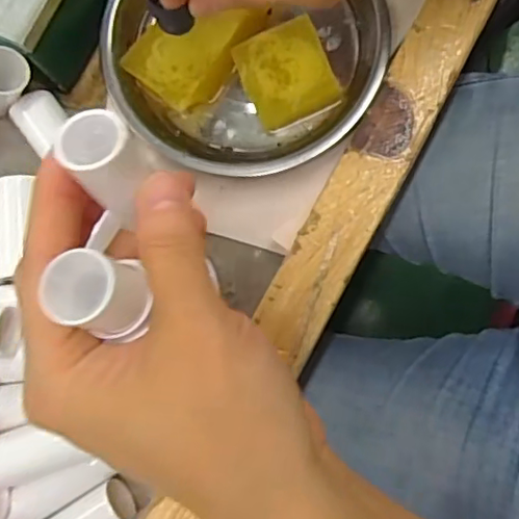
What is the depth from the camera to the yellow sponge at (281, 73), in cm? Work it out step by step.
Opposite edges: (265, 29), (305, 119)
Physical size parallel to the image plane ≈ 4.7 cm
Apparent size = √((305 − 265)² + (119 − 29)²) = 98 px
Focal length ≈ 610 px
Distance from the camera = focal length × physical size / apparent size = 610 × 4.7 / 98 = 29.3 cm
